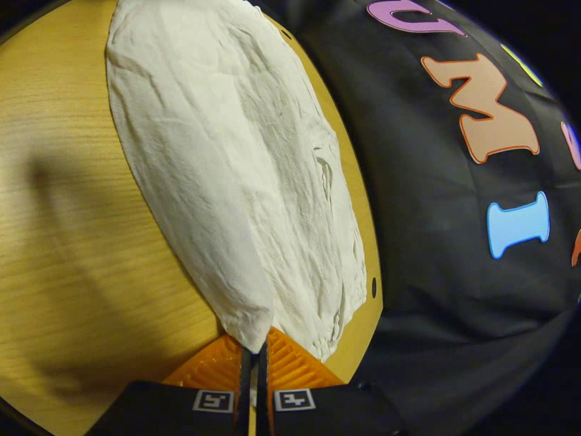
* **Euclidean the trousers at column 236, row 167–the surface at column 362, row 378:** 82 centimetres
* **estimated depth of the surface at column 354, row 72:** 58 centimetres
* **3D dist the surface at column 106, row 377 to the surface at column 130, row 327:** 3 centimetres
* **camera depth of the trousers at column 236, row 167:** 13 centimetres
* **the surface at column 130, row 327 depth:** 7 centimetres
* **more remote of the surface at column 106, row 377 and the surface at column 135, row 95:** the surface at column 135, row 95
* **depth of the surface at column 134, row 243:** 8 centimetres
